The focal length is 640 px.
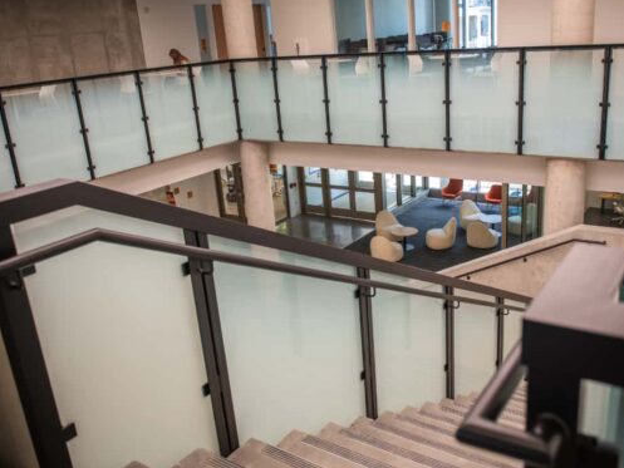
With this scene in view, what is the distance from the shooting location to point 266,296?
3373 millimetres

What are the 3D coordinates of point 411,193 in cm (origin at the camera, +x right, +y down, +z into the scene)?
(308, -125, 1968)

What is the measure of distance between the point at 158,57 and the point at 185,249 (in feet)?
45.8

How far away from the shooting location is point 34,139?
9394 mm

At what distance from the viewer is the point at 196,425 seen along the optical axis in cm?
288

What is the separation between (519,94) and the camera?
928 cm

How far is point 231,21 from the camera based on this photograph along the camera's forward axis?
1256 cm

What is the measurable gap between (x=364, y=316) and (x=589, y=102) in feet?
19.9

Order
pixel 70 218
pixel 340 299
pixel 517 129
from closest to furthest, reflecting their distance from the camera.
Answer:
pixel 70 218 < pixel 340 299 < pixel 517 129

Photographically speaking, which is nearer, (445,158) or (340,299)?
(340,299)

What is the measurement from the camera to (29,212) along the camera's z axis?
6.42 ft

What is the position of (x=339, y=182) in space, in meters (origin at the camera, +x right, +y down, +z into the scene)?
(0.80, -1.48, 18.38)

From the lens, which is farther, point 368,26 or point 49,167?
point 368,26

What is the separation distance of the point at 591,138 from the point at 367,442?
676 cm

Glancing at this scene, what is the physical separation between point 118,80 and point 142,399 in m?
8.77

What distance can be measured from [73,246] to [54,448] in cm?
69

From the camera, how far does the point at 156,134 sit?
36.5 feet

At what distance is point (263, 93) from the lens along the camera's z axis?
12.0m

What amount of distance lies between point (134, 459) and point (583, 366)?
2.03 meters

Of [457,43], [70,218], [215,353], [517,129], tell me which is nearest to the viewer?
[70,218]

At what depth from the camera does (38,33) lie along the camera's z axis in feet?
42.0

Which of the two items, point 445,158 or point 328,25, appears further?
point 328,25

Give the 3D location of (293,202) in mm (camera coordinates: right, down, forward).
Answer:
(-547, -923, 18847)
